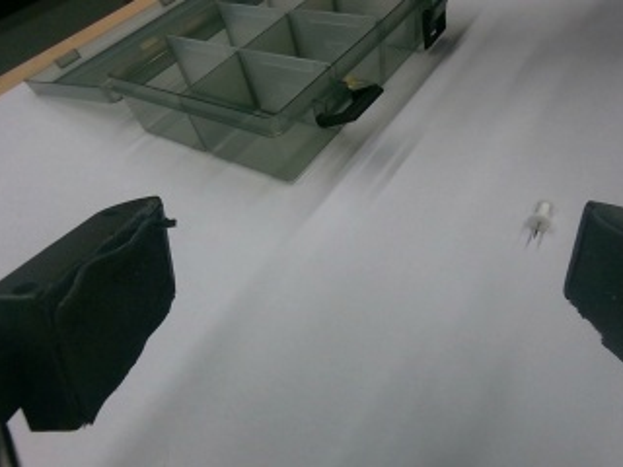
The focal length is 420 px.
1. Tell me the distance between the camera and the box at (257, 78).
~24.6 cm.
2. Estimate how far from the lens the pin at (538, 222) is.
~17.6 cm.
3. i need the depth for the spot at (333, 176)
~22.1 cm.
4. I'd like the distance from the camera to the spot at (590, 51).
~24.9 cm.
